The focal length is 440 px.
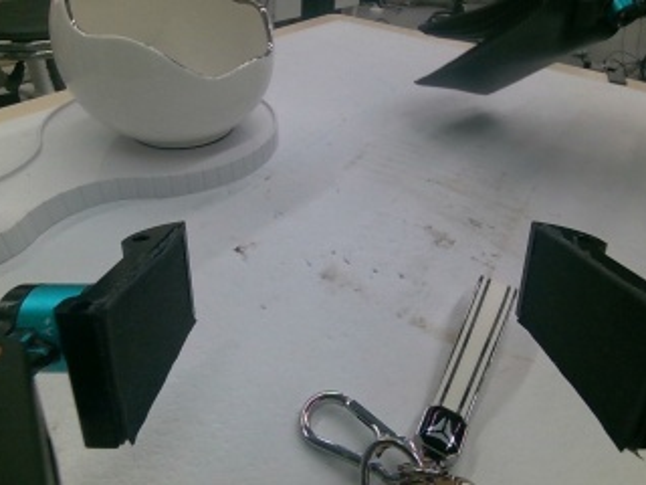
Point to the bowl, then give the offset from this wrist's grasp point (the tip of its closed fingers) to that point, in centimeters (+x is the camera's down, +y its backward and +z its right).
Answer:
[162,69], offset (-10.0, -11.9, -9.4)

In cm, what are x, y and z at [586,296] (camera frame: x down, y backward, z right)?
(1.0, -8.4, 5.0)

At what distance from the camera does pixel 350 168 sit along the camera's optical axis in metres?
0.316

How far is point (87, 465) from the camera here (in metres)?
0.147

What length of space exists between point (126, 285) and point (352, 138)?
0.297 metres

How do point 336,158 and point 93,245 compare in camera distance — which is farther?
point 336,158

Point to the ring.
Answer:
(334, 425)

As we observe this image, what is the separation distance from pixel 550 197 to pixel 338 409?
0.736 ft

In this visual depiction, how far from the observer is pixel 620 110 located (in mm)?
450

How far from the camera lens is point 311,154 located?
32.7 centimetres

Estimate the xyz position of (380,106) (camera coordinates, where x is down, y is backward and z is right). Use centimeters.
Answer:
(-12.7, -41.0, 5.4)

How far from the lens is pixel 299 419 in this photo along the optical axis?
0.542ft

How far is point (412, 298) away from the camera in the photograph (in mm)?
221

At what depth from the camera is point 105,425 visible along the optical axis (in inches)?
2.81

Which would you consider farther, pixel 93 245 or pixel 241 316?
pixel 93 245

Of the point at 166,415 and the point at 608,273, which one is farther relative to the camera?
the point at 166,415

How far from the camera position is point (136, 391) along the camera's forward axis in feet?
0.252

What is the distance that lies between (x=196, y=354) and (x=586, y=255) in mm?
152

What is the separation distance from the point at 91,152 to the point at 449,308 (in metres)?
0.241
